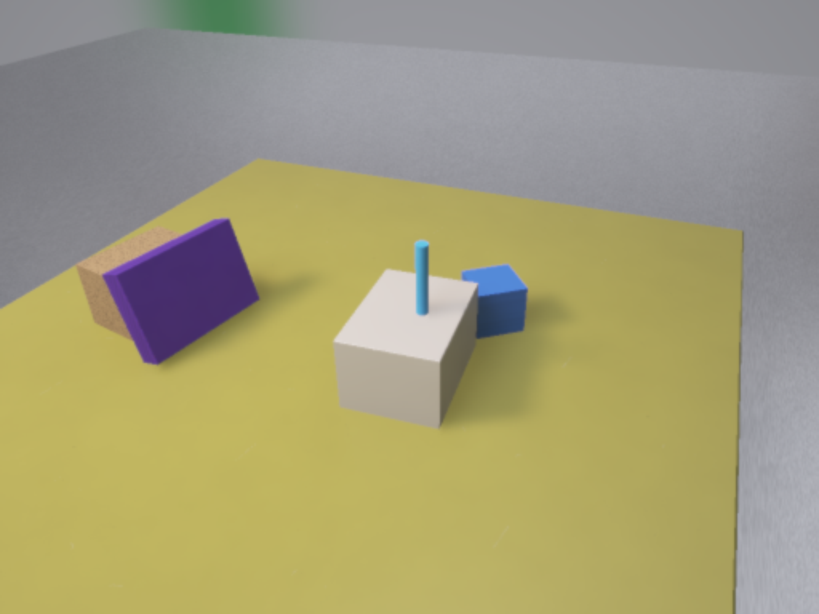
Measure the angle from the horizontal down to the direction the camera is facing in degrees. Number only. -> 33
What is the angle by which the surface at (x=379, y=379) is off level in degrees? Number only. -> 90
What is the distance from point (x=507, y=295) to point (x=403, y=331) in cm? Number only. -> 11.7
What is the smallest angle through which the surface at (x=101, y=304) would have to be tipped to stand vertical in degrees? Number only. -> 0
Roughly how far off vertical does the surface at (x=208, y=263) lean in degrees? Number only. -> 16
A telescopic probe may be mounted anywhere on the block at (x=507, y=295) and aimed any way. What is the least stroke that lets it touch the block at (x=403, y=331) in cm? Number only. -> 0.9
